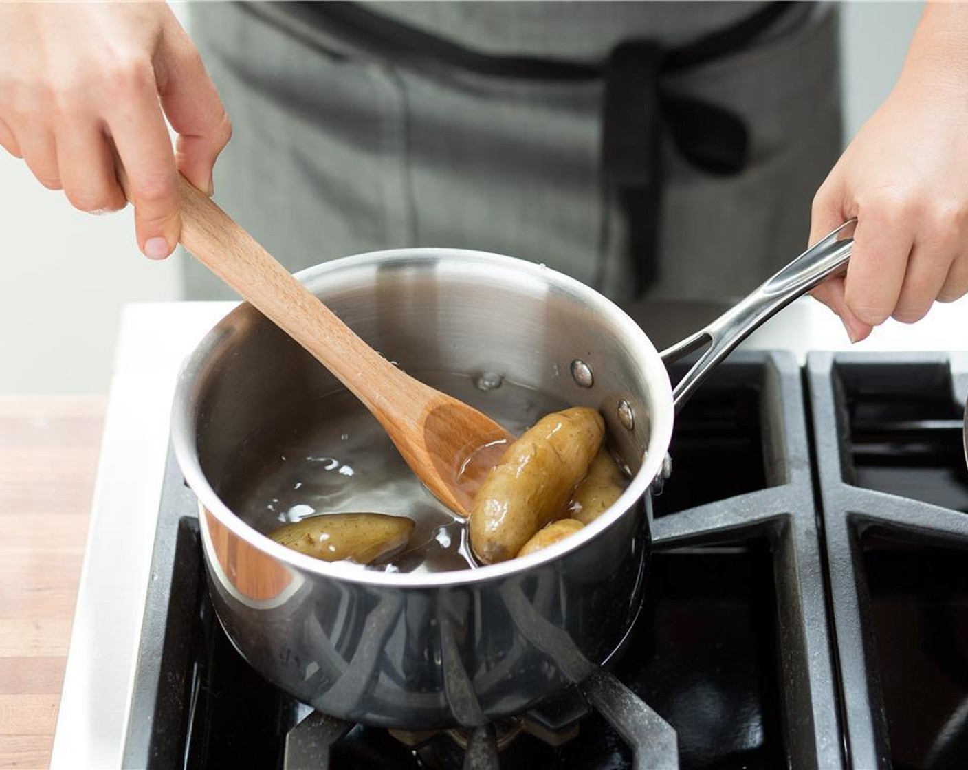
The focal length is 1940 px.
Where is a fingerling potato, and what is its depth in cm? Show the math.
Position in the image: (533, 482)
Endpoints: (474, 554), (592, 409)
Size in pixels = √((592 − 474)² + (554 − 409)²) = 187 px
True size ≈ 7.0 cm
Distance = focal length × true size ÷ size in pixels = 1940 × 7.0 ÷ 187 = 72.6 cm
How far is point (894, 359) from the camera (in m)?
0.822
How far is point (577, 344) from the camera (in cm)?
76.6
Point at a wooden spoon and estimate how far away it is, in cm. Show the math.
Position in the image: (351, 360)
Endpoints: (119, 174), (482, 480)
Size in pixels = √((482 − 119)² + (480 − 174)²) = 475 px
True size ≈ 18.3 cm
Distance = focal length × true size ÷ size in pixels = 1940 × 18.3 ÷ 475 = 74.7 cm
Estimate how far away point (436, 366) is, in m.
0.812
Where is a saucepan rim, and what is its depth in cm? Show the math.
Position in the image: (443, 577)
Endpoints: (179, 465), (671, 395)
Size in pixels = √((671 − 179)² + (465 − 395)²) = 497 px
True size ≈ 17.5 cm
Distance = focal length × true size ÷ size in pixels = 1940 × 17.5 ÷ 497 = 68.3 cm
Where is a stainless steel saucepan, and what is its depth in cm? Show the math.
Position in the image: (482, 606)
Endpoints: (240, 650), (850, 229)
Size in pixels = √((850 − 240)² + (650 − 229)²) = 741 px
True size ≈ 26.4 cm
Distance = focal length × true size ÷ size in pixels = 1940 × 26.4 ÷ 741 = 69.1 cm
